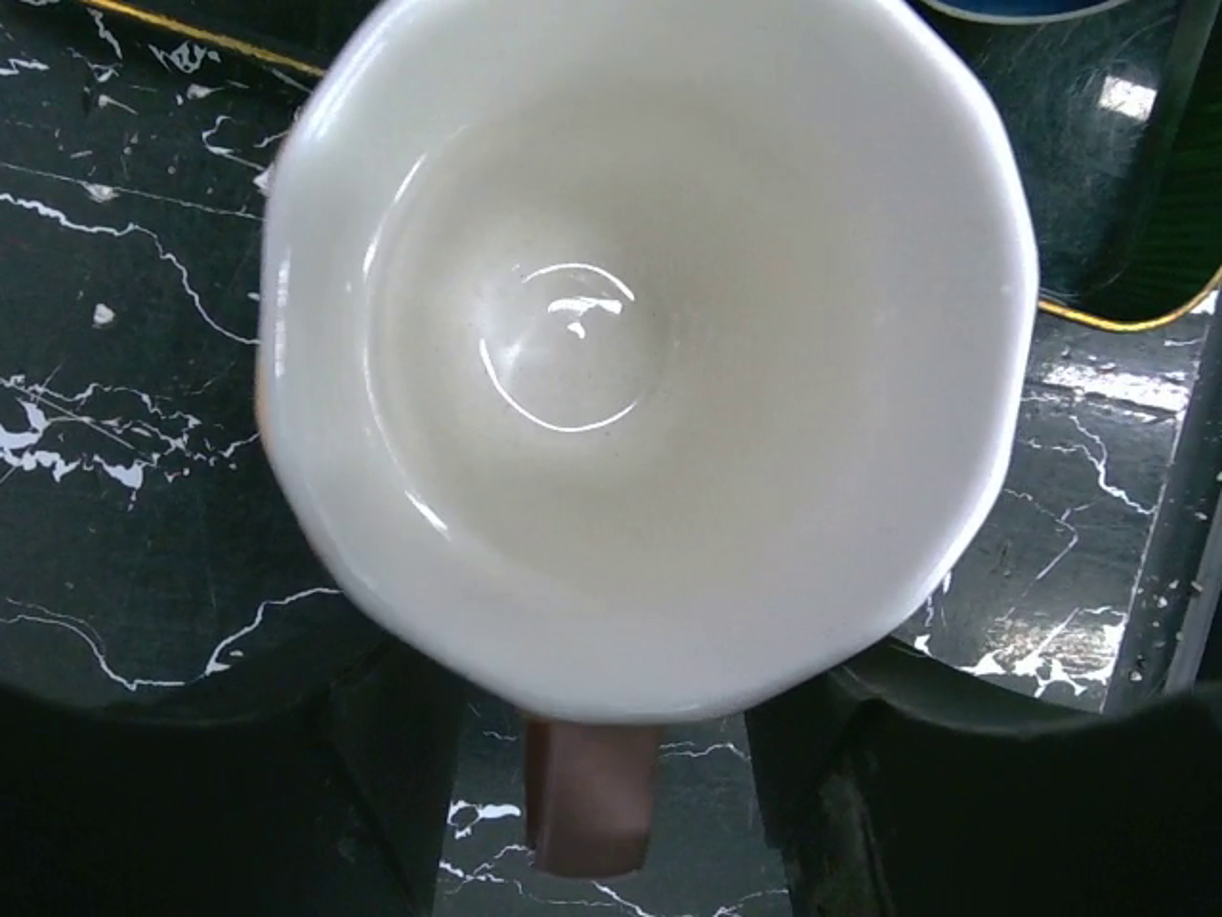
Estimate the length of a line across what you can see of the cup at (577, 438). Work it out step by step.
Real span ≈ 8.0 cm
Opposite edges: (264, 438), (1011, 438)
Apparent span = 1011 − 264 = 747 px
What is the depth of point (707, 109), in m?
0.09
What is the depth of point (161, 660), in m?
0.18
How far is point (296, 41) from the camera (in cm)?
16.3
